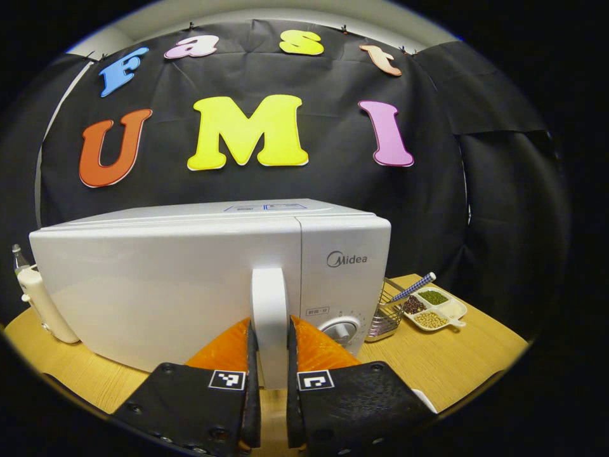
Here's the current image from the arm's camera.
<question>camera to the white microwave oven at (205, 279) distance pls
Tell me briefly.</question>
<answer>Looking through the camera, the white microwave oven at (205, 279) is about 12.1 cm away.</answer>
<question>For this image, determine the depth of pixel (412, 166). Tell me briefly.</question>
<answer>The distance from the camera to pixel (412, 166) is 63.6 cm.</answer>
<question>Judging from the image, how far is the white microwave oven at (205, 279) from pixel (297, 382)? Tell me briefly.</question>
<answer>Pixel (297, 382) lies at a distance from the white microwave oven at (205, 279) of about 9.5 cm.</answer>
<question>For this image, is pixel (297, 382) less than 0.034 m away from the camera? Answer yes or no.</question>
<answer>No</answer>
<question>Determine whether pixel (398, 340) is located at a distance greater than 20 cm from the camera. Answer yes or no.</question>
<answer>Yes</answer>
